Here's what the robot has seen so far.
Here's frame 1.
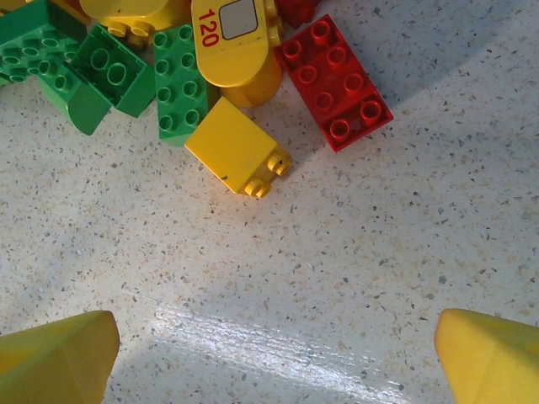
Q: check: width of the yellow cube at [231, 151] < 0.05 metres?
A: yes
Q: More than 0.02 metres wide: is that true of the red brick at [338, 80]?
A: yes
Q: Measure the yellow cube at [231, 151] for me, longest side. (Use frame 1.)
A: about 0.047 metres
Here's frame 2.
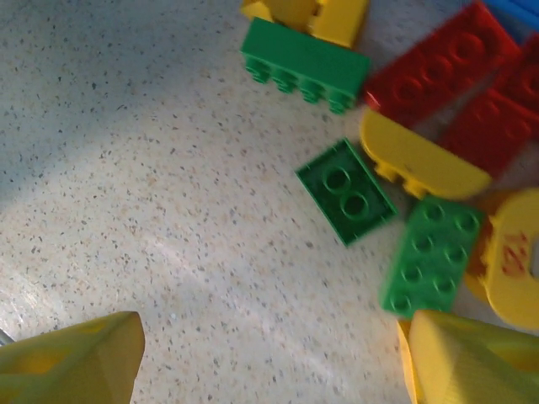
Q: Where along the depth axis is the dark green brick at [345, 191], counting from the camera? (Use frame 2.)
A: about 0.169 metres
